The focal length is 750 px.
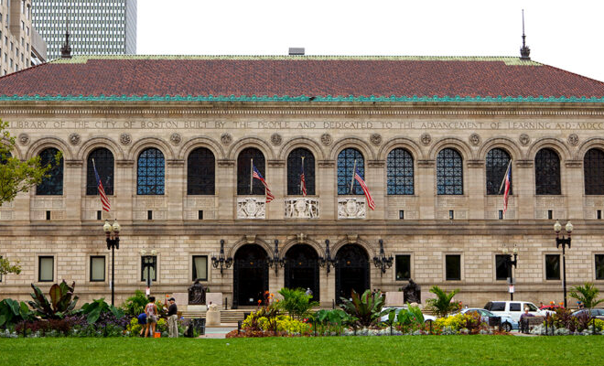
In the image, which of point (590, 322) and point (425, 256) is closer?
point (590, 322)

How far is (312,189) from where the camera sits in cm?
4997

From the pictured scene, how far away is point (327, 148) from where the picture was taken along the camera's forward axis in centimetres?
4988

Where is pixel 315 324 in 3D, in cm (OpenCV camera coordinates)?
(51, 539, 2857)

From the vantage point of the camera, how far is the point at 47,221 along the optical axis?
4882 centimetres

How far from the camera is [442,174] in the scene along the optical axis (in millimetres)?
50468

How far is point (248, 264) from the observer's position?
163 ft

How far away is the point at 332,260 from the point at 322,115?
31.5 ft

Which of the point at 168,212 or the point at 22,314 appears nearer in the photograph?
the point at 22,314

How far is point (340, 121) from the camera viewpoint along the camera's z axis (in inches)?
1973

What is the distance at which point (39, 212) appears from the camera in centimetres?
4908

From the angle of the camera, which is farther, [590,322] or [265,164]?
[265,164]

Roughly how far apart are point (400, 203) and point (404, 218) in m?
1.00

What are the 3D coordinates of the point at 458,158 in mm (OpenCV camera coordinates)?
(10531, -1636, 50736)

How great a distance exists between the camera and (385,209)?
49.7m

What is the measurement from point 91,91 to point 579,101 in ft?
107

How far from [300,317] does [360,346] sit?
31.6 ft

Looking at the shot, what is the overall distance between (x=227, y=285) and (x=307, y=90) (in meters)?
14.3

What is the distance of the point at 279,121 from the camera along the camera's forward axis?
1969 inches

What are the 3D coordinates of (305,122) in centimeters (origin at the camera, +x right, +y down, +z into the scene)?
(21, -405, 5005)

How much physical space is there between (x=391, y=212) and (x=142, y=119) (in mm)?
17614
